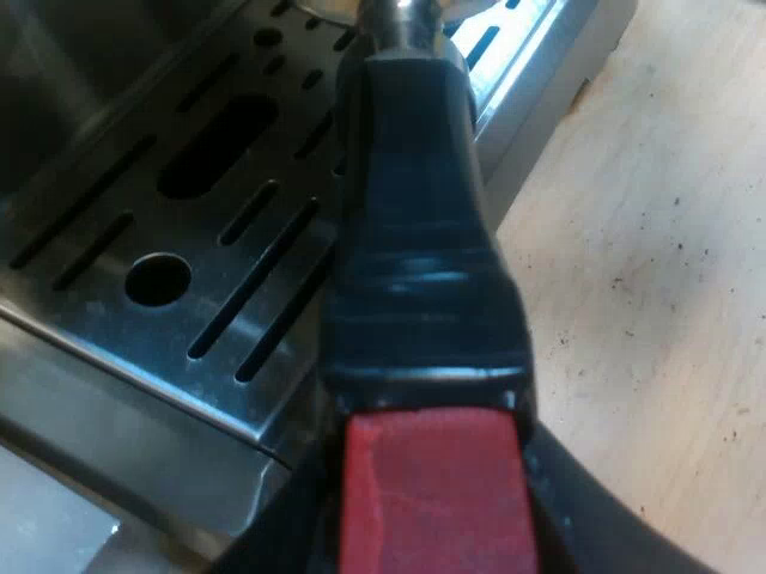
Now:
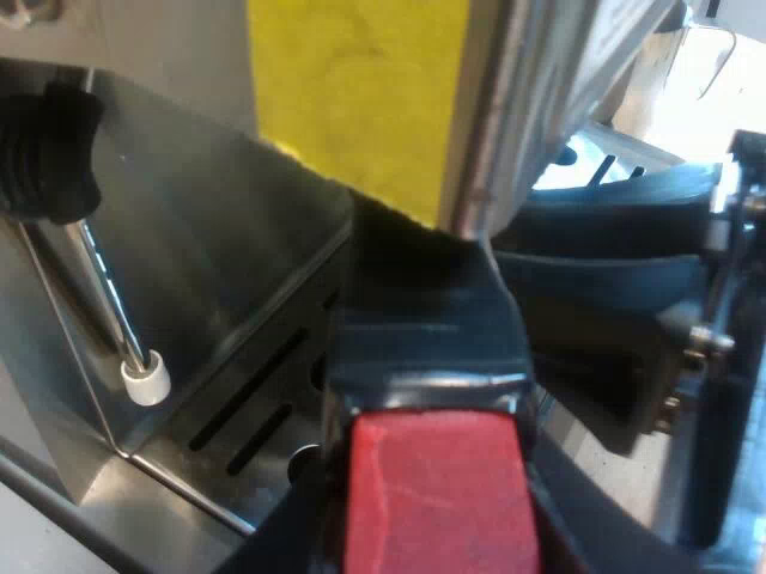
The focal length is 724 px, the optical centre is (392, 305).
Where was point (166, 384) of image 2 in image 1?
out of view
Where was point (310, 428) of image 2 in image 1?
[152, 237]
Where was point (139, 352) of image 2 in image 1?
out of view
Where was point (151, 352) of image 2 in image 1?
out of view
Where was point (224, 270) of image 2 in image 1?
[23, 59]
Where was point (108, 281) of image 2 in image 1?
out of view
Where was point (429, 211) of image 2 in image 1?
out of view
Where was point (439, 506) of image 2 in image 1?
moved
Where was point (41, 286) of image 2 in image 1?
out of view
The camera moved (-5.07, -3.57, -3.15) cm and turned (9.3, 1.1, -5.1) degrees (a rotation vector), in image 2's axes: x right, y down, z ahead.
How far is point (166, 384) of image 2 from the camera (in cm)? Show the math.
Same point in image 1: out of view, so can't triangulate
Depth by eye: about 24.1 cm
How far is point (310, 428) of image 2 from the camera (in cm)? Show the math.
Same point in image 1: (152, 237)
Lens distortion: small
Without the rotation = (152, 237) rotated by (-9.3, -1.1, 5.1) degrees = (139, 333)
Shift in x = 139 - 310 = -171 px
Pixels from centre = 139 - 392 = -253 px
Depth = (focal length * move right - pixels from centre * move ahead) / shift = (724 * (-5.07) - (-253) * (-3.15)) / (-171) = (-3670.68 - 796.95) / (-171) = -4467.63 / (-171) = 26.1 cm
